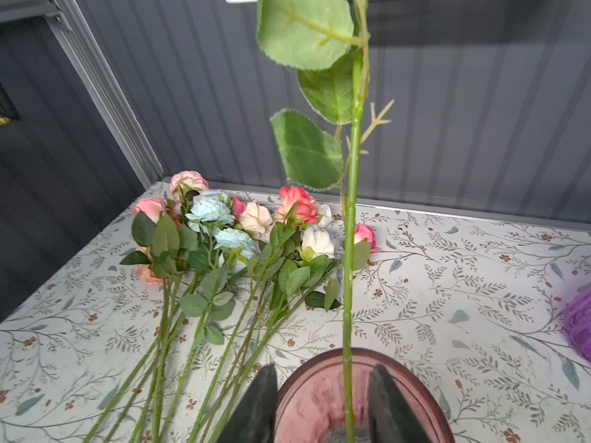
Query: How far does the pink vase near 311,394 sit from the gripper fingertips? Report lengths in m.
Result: 0.090 metres, roughly.
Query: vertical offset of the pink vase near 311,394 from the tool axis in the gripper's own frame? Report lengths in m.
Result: It's 0.078 metres down.
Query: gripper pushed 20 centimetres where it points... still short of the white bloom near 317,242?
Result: yes
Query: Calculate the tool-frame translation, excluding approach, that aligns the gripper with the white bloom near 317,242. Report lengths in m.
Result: Move 0.005 metres left and 0.147 metres down.
